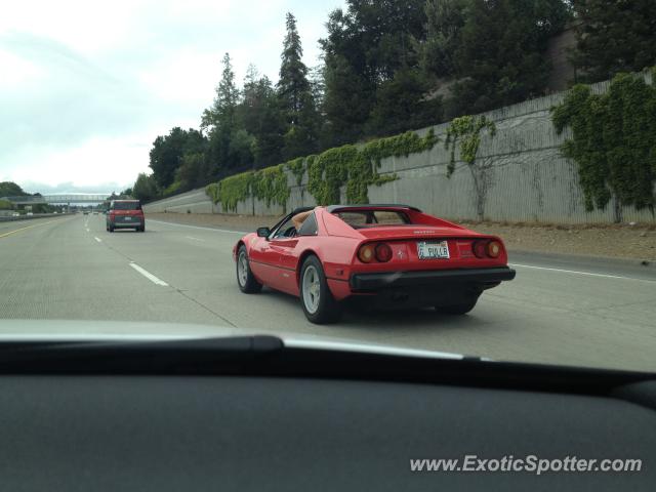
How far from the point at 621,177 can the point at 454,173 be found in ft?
26.8

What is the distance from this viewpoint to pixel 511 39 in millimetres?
36812

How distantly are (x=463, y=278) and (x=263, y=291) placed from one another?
3.86 metres

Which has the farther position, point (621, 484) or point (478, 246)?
point (478, 246)

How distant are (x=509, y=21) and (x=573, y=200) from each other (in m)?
24.6

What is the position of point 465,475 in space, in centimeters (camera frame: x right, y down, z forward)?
(36, 59, 153)

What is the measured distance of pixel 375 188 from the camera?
2920 cm

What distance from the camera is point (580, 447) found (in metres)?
1.66

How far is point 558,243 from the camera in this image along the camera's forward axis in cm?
1614

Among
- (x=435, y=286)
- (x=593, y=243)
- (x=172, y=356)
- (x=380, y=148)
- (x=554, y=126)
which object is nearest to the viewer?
(x=172, y=356)

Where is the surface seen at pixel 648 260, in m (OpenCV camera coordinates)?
(6.47, 0.30, 11.95)

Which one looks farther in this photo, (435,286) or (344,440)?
(435,286)

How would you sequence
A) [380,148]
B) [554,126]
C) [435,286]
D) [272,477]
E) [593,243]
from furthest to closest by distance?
[380,148] → [554,126] → [593,243] → [435,286] → [272,477]

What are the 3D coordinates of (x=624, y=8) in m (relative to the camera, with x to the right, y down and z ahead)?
(14.68, -11.74, 29.25)

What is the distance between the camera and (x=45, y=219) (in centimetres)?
7944

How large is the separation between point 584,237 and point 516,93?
72.4 ft

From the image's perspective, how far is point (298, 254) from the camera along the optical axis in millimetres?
6684

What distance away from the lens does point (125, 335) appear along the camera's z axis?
1839 mm

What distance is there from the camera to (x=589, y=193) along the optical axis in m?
17.6

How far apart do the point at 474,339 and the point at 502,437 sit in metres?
4.00

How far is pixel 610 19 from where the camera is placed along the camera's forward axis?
29.1m

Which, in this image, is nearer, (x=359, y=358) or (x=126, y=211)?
(x=359, y=358)

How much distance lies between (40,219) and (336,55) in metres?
45.9
